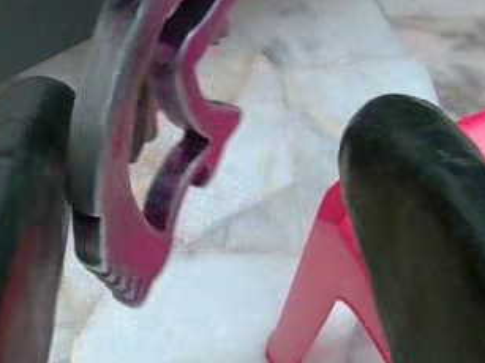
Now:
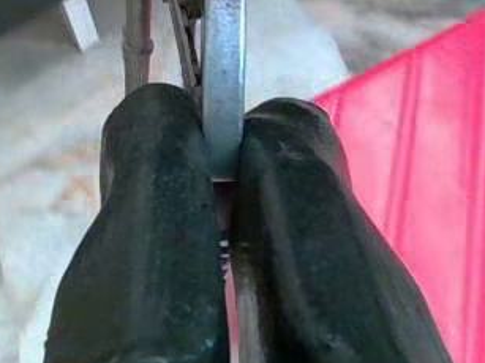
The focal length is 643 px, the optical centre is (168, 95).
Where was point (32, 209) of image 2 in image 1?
hidden
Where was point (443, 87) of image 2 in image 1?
out of view
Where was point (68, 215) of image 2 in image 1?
hidden
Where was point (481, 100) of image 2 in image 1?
out of view
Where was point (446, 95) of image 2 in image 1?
out of view
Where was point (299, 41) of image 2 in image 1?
[391, 71]
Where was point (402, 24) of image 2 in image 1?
out of view
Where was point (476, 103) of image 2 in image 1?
out of view
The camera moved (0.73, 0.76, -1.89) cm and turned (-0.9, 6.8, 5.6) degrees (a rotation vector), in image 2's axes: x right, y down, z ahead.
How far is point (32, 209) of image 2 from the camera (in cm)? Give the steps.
Same point in image 1: hidden, so can't triangulate
Estimated depth ≈ 95.1 cm
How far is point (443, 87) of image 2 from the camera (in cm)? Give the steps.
Same point in image 1: out of view, so can't triangulate
Estimated depth ≈ 45.0 cm
